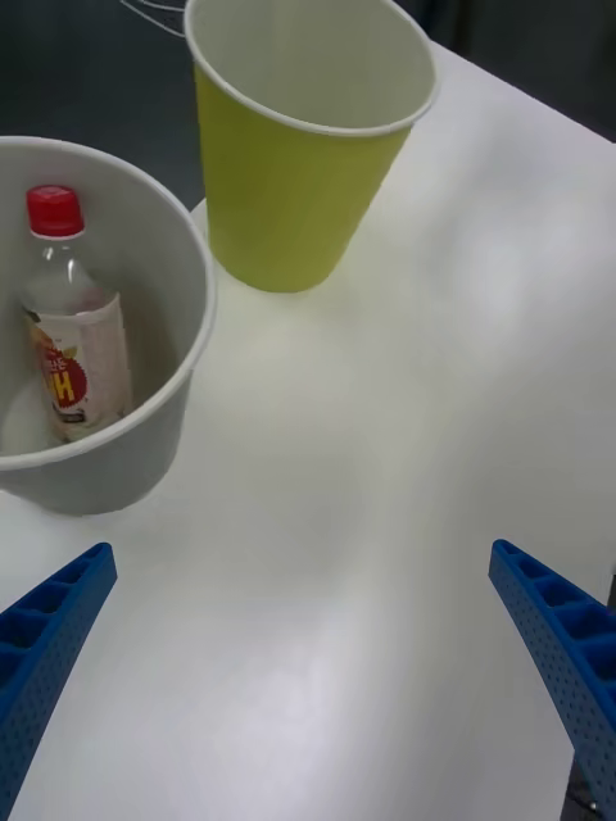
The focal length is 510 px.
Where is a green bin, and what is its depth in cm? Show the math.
Position in the image: (290, 194)
Edge pixels: (200, 146), (402, 146)
Size in the image = 402 - 200 = 202 px
Actual size ≈ 17.8 cm
Distance = focal length * actual size / size in the image = 510 * 17.8 / 202 = 44.9 cm
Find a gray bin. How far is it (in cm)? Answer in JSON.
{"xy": [116, 475], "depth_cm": 33.4}
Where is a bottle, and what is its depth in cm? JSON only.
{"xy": [75, 334], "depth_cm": 34.7}
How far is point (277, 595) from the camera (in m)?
0.45
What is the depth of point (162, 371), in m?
0.43
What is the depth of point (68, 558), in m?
0.42
